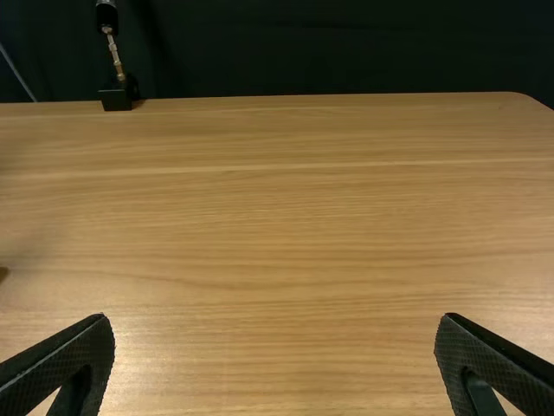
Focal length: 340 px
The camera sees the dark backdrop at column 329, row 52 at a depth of 0.618 meters.
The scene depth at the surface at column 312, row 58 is 0.627 meters.
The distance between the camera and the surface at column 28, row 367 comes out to 0.065 meters.
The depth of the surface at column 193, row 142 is 0.463 meters.
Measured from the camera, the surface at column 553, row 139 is 0.468 meters away.
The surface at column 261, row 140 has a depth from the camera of 0.465 meters.
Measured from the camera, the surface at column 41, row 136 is 0.486 meters away.
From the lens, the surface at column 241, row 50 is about 0.623 meters away.
